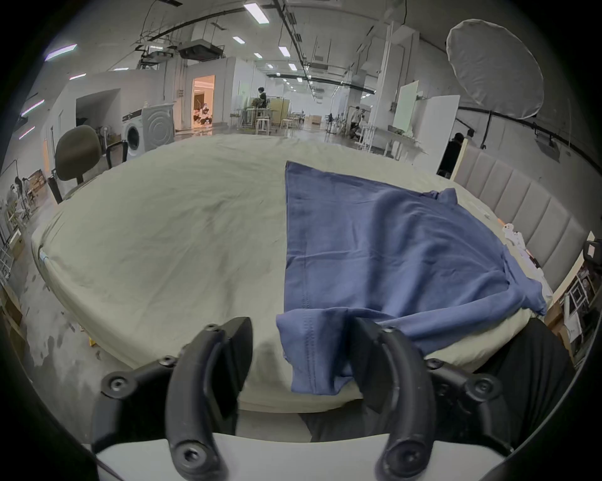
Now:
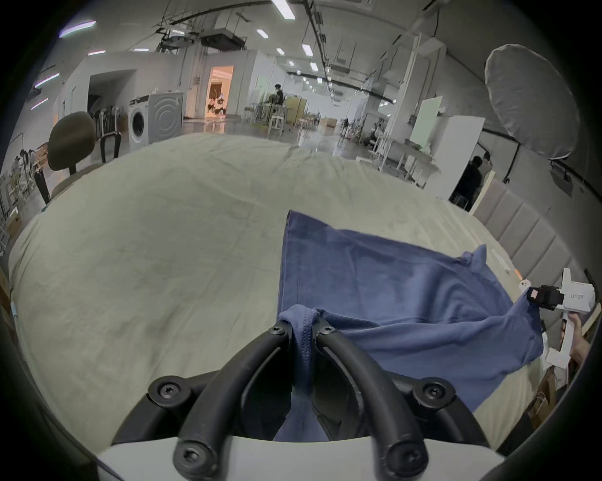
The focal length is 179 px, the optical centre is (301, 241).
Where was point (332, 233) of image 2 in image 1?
[316, 171]
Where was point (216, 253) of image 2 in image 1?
[245, 182]
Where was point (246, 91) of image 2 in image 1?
[229, 98]
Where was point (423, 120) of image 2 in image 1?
[403, 105]
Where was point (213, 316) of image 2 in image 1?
[249, 201]
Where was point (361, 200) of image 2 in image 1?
[339, 163]
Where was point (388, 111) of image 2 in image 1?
[371, 102]
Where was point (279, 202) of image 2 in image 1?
[279, 163]
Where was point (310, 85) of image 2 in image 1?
[291, 85]
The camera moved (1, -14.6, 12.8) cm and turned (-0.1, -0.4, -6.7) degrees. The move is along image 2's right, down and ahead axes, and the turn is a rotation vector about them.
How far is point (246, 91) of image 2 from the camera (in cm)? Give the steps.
Same point in image 1: (229, 98)
Lens distortion: too large to triangulate
Estimated depth ≈ 473.1 cm
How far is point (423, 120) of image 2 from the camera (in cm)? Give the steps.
Same point in image 1: (403, 105)
Lens distortion: too large to triangulate
Estimated depth ≈ 284.3 cm
